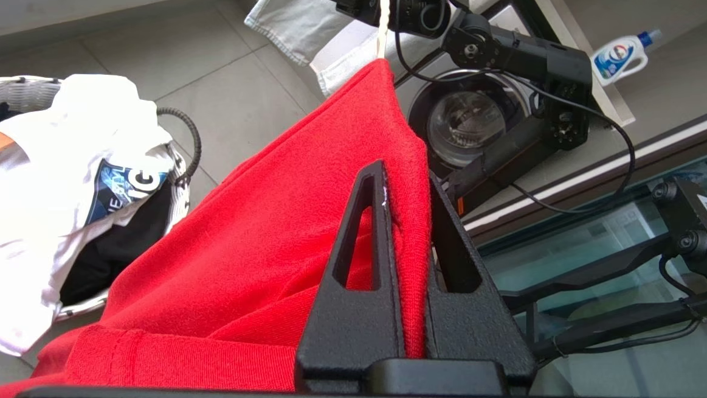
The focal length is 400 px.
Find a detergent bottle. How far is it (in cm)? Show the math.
Location: (620, 56)
Opposite edges: (620, 37), (636, 72)
Span in pixels = sqrt((636 - 620)**2 + (72 - 37)**2) = 38 px
True span ~ 14.9 cm
Distance = focal length * true span / span in pixels = 400 * 14.9 / 38 = 156.8 cm
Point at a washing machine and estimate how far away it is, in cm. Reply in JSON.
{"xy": [465, 124], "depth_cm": 166.6}
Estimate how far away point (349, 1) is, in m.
0.447
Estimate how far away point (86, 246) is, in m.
0.581
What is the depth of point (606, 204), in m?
1.548
